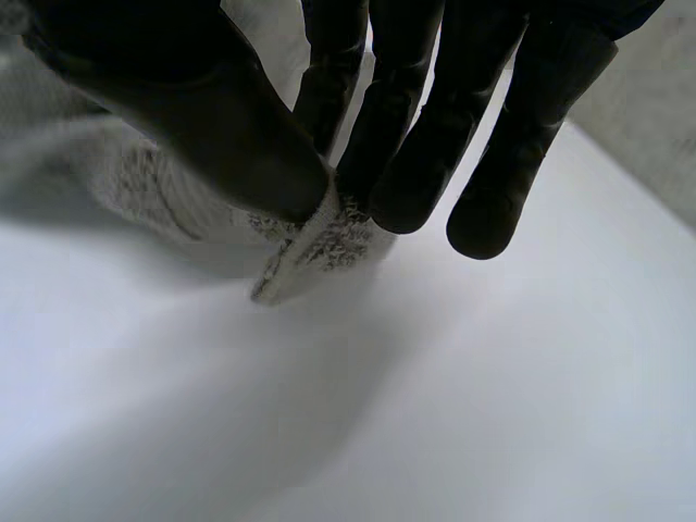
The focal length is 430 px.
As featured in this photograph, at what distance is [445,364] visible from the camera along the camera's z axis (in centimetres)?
24.7

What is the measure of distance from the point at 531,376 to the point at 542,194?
0.215 meters

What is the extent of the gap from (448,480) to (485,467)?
23mm

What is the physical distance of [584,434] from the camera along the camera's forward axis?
0.247 meters

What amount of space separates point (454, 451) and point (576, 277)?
7.66 inches

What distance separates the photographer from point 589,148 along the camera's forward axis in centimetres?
54.8

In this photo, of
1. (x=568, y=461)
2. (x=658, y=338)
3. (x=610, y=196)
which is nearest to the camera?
(x=568, y=461)

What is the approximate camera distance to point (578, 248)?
36.9cm

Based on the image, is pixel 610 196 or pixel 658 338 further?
pixel 610 196

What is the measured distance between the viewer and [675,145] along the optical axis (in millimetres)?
517

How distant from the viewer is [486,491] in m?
0.211

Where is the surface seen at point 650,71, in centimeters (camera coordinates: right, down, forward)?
(37.3, -22.7, 51.7)

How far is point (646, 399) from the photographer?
0.933 feet

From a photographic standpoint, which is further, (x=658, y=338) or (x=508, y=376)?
(x=658, y=338)

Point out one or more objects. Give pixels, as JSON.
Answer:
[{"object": "towel", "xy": [315, 245]}]

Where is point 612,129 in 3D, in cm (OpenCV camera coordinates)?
(35.5, -16.9, 56.2)

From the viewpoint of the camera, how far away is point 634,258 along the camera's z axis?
1.327 ft

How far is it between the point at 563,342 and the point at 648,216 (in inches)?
11.94
